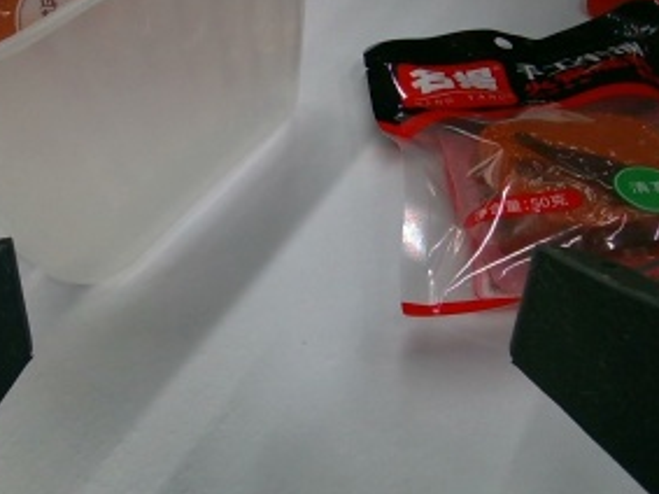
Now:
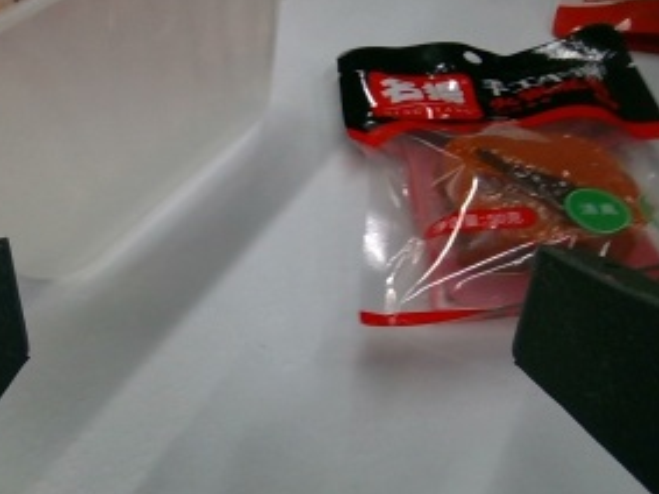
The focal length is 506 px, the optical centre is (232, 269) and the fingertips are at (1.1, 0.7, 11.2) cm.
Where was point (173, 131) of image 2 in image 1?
[204, 133]
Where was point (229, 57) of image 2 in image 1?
[256, 57]
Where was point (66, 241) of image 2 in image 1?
[103, 245]
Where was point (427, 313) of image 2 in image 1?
[471, 302]
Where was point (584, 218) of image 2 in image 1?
[635, 197]
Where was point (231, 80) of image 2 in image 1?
[259, 80]
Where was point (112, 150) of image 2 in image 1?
[145, 154]
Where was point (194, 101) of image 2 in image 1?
[224, 102]
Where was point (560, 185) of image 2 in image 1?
[606, 165]
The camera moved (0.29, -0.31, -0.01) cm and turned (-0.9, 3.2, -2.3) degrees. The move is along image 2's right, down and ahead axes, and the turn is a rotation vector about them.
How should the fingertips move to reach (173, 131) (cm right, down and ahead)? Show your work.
Same point in image 1: (204, 133)
Lens distortion: small
Without the rotation = (204, 133) rotated by (0.9, -3.2, 2.3) degrees = (181, 122)
Shift in y = 122 - 131 = -9 px, too small to triangulate
Depth ≈ 16.9 cm
Right of the camera = (x - centre x) · depth / focal length = (173 - 232) · 16.9 / 506 = -2.0 cm
Down from the camera = (y - centre y) · depth / focal length = (131 - 269) · 16.9 / 506 = -4.6 cm
Offset = (right, down, depth) - fingertips = (-2.0, -4.6, 16.9) - (1.1, 0.7, 11.2) = (-3.1, -5.3, 5.7) cm
Between the fingers? no
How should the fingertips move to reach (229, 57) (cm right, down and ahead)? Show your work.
Same point in image 1: (256, 57)
Lens distortion: small
Without the rotation = (256, 57) rotated by (0.9, -3.2, 2.3) degrees = (236, 49)
Shift in y = 49 - 57 = -8 px, too small to triangulate
Depth ≈ 17.2 cm
Right of the camera = (x - centre x) · depth / focal length = (229 - 232) · 17.2 / 506 = -0.1 cm
Down from the camera = (y - centre y) · depth / focal length = (57 - 269) · 17.2 / 506 = -7.2 cm
Offset = (right, down, depth) - fingertips = (-0.1, -7.2, 17.2) - (1.1, 0.7, 11.2) = (-1.2, -7.9, 6.0) cm
Between the fingers? no
